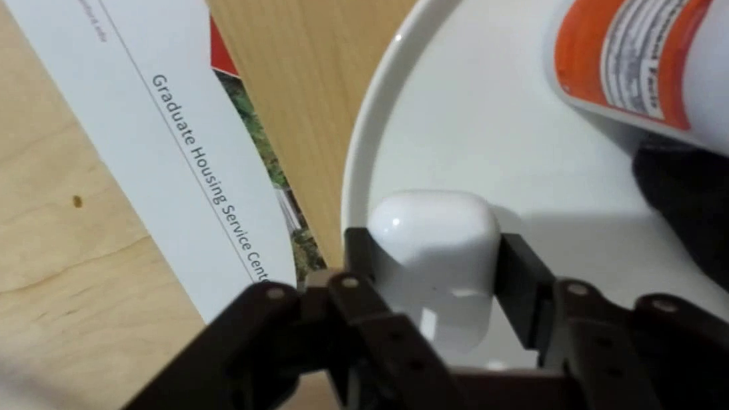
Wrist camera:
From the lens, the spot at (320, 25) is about 18.7 centimetres away.
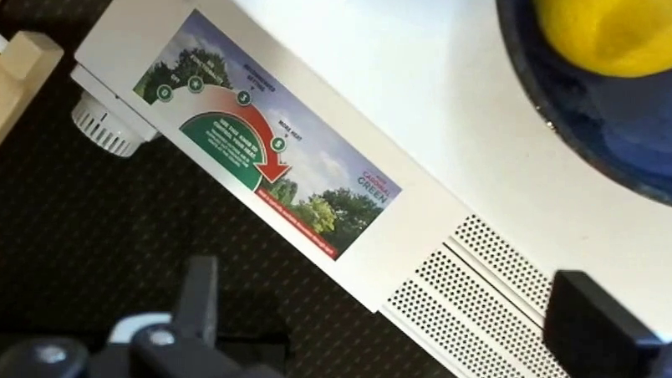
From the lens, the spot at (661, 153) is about 26.3 centimetres away.
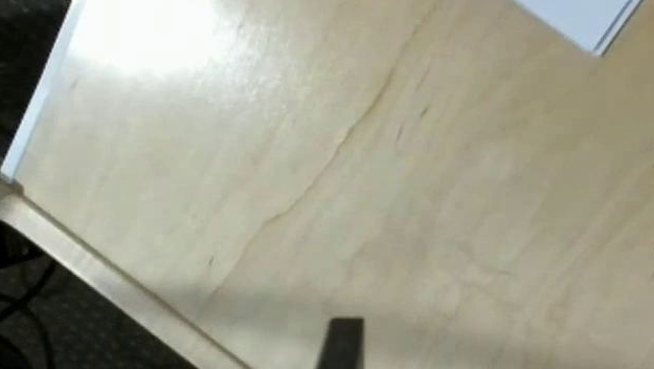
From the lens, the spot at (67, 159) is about 44.1 centimetres away.
